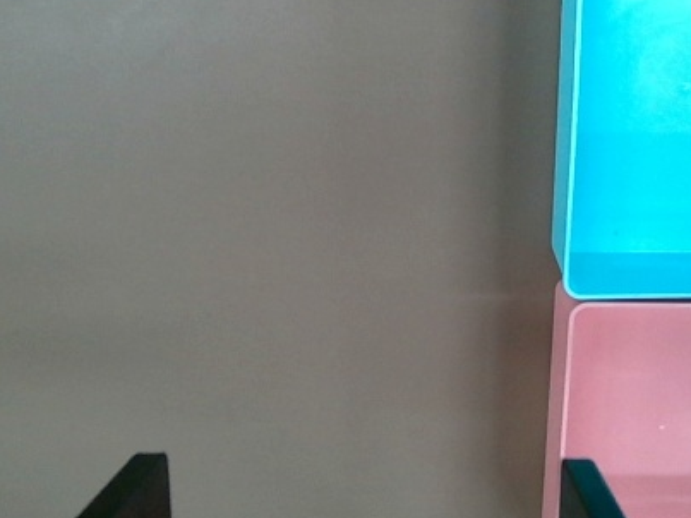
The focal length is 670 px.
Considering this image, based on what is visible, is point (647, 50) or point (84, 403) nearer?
point (647, 50)

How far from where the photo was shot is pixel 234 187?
61.7 centimetres

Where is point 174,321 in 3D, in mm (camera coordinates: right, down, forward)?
(-163, 60, 661)

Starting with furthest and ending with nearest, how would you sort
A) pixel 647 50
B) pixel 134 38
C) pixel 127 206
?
1. pixel 127 206
2. pixel 134 38
3. pixel 647 50

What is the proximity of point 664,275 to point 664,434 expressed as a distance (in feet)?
0.636

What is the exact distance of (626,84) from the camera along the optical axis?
55.1 cm

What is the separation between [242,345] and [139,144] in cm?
21.1

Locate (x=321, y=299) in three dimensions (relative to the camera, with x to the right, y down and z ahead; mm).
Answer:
(-22, 38, 638)

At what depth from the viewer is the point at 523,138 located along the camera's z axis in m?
0.574

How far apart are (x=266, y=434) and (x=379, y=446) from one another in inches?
4.50

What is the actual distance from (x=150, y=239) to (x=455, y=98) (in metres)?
0.311

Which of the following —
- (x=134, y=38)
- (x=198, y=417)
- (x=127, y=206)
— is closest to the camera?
(x=134, y=38)

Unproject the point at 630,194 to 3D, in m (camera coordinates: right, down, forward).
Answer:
(0.258, -0.058, 0.577)

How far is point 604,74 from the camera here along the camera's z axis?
551 mm

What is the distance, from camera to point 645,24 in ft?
1.757

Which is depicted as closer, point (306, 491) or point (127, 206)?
point (127, 206)

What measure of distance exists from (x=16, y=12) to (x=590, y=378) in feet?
2.030

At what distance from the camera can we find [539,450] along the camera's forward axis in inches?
25.90

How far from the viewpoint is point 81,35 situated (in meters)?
0.595

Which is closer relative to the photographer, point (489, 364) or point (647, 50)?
point (647, 50)

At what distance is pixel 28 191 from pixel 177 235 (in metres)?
0.142

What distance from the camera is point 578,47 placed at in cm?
45.8

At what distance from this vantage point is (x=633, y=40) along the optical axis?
0.540 metres
